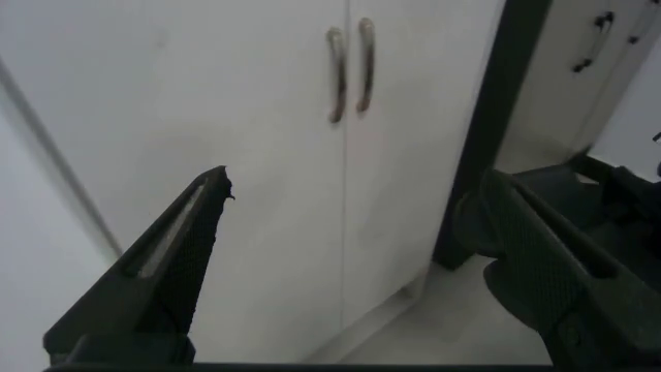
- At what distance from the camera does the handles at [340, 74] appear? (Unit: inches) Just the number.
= 8.8
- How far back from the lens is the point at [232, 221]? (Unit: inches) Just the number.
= 8.8
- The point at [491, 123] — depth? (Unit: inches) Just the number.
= 19.8
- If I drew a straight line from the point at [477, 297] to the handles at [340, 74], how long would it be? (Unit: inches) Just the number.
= 29.0
